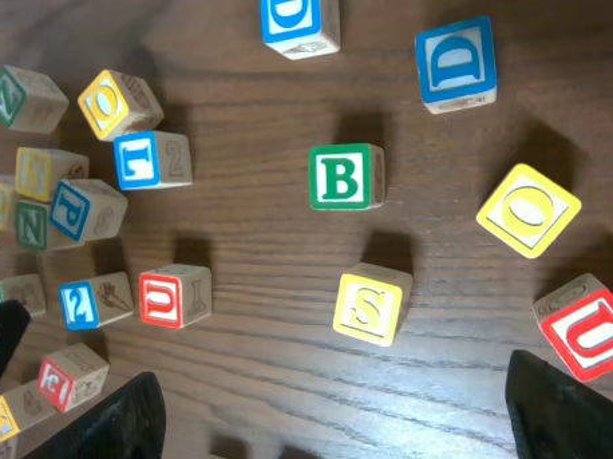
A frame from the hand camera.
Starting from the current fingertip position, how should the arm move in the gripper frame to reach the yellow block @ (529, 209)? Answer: 3.3 inches to the right, 0.4 inches up and 3.7 inches forward
